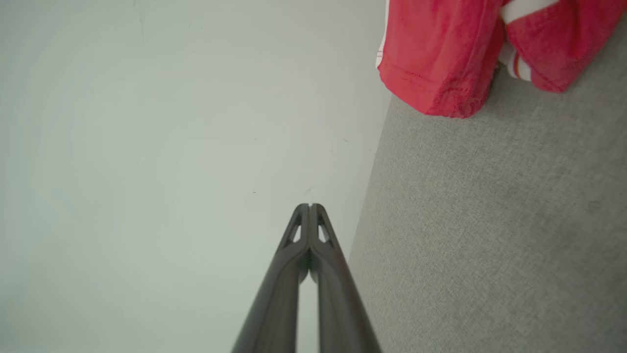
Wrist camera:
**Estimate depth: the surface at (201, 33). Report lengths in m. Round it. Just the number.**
0.42

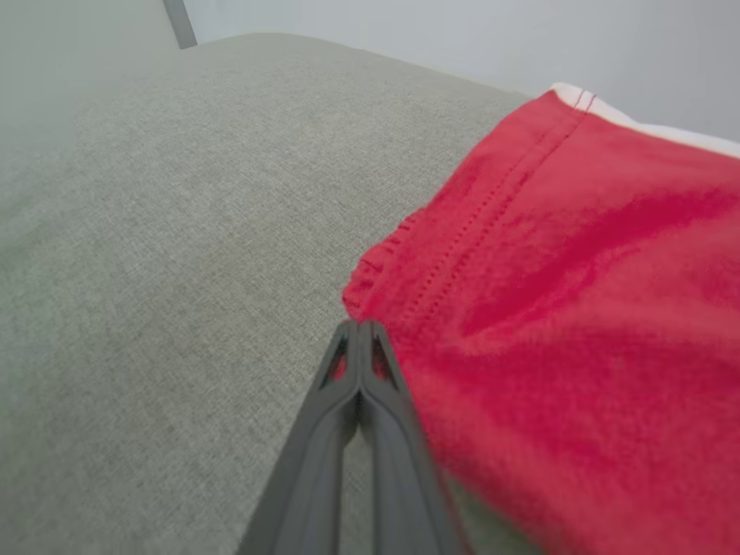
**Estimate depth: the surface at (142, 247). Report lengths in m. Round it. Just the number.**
0.18

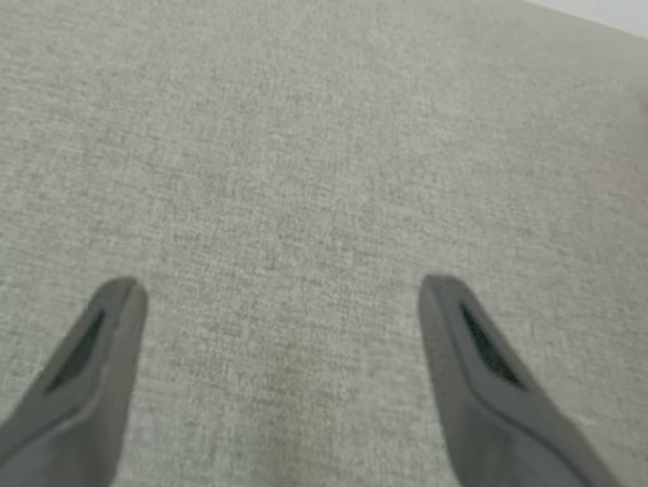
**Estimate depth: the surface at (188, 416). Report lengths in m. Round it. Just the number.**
0.14

